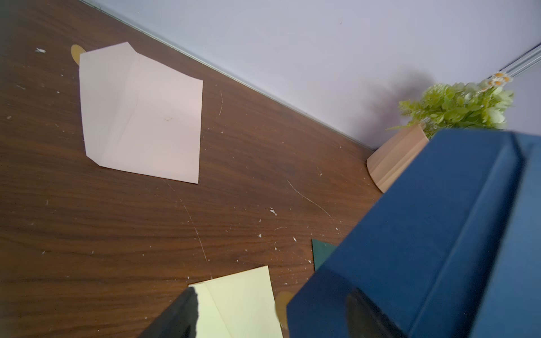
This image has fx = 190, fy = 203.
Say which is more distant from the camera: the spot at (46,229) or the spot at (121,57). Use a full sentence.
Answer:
Of the spot at (46,229) and the spot at (121,57), the camera is farther from the spot at (121,57).
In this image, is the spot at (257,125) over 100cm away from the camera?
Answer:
No
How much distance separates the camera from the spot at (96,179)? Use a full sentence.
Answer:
The range from the camera to the spot at (96,179) is 21.2cm.
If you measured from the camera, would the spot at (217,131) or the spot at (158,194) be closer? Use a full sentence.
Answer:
Depth-wise, of the spot at (217,131) and the spot at (158,194), the nearer is the spot at (158,194).
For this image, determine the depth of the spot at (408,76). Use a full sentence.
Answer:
The range from the camera to the spot at (408,76) is 53.8cm.
